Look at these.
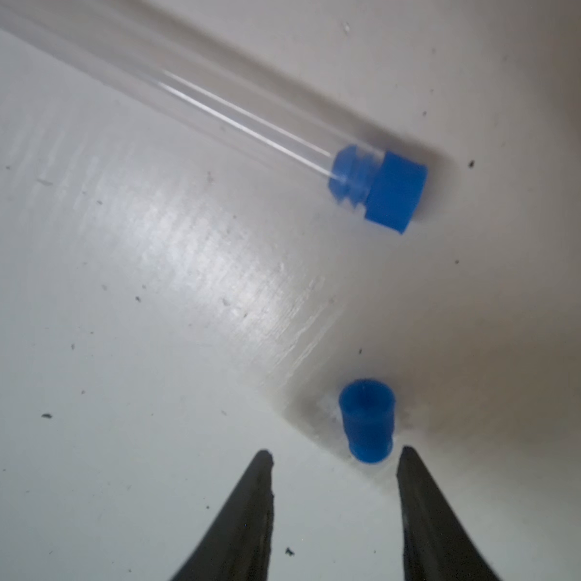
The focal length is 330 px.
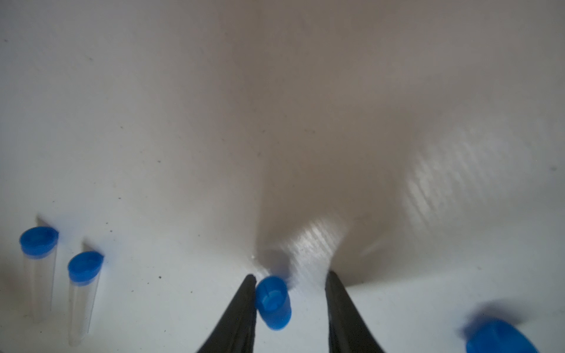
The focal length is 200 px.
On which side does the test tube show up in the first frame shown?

left

